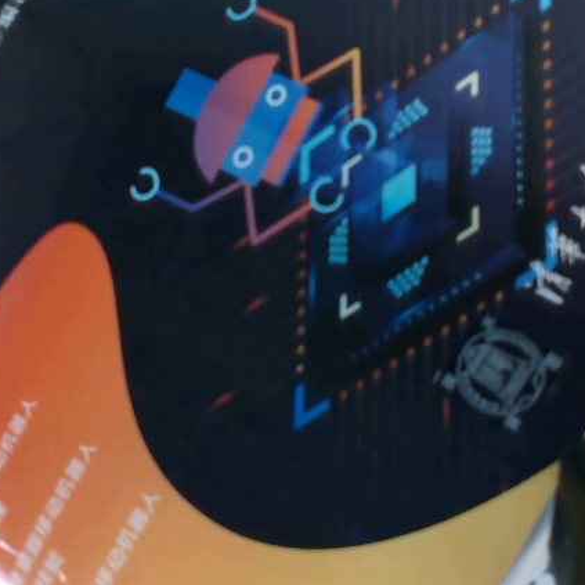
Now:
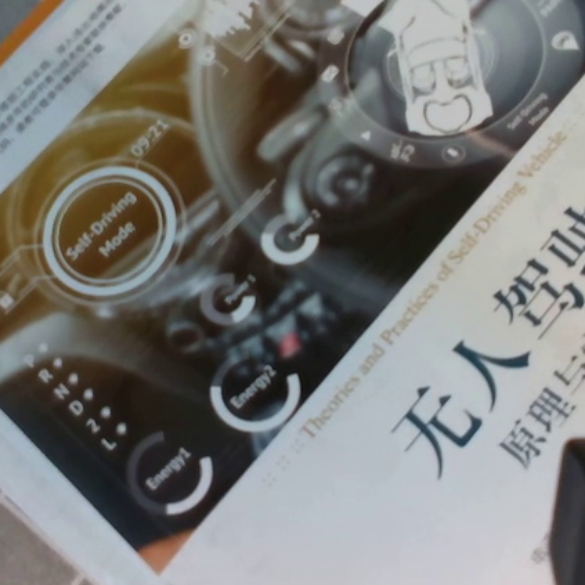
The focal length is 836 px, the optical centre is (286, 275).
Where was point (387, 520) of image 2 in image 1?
out of view
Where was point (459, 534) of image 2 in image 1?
out of view
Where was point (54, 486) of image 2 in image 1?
out of view
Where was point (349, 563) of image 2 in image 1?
out of view
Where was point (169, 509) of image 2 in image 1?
out of view
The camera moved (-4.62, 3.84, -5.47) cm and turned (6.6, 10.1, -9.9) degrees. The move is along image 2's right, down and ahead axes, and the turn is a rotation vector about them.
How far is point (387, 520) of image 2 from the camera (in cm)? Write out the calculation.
Same point in image 1: out of view, so can't triangulate
Depth ≈ 18.8 cm
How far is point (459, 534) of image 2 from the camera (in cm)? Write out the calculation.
Same point in image 1: out of view, so can't triangulate
Depth ≈ 18.4 cm
